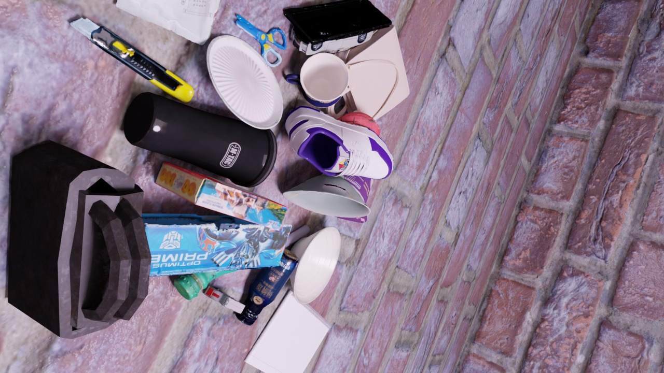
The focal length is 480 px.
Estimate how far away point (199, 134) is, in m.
0.646
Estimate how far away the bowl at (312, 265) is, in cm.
102.4
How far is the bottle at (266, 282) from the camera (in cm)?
92.5
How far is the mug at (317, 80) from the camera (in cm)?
87.5
